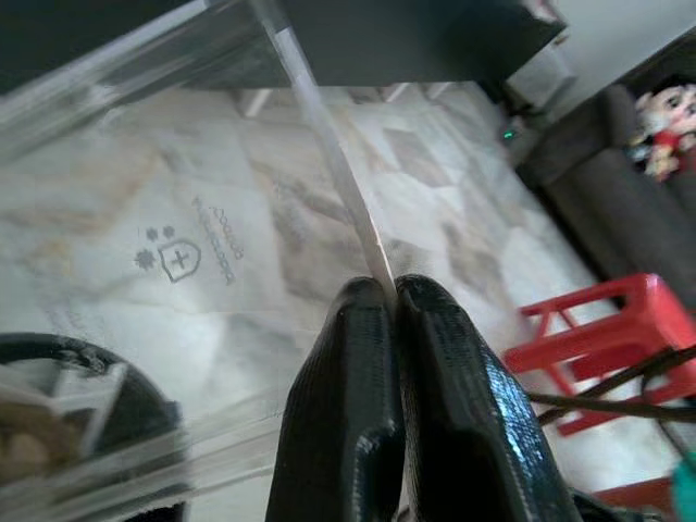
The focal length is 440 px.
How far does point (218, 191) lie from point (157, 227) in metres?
0.029

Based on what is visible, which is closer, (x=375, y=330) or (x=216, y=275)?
(x=375, y=330)

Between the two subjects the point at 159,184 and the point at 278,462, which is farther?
the point at 159,184

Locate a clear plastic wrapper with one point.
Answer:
[185,196]

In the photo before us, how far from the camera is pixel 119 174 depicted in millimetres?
176

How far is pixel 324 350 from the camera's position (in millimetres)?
67

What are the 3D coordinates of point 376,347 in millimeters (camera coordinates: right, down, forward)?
(4, 13, 65)

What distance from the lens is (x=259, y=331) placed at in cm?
16.5

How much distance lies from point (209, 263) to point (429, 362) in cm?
12.1

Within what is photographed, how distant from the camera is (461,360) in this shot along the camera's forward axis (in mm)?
64

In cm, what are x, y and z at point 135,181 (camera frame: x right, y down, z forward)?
(-8.5, -3.2, 17.5)

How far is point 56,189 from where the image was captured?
16.7 cm

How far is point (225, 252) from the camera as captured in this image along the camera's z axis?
0.543 ft

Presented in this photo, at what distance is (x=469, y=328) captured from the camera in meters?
0.072

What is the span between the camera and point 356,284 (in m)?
0.084

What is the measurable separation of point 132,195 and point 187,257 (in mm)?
35
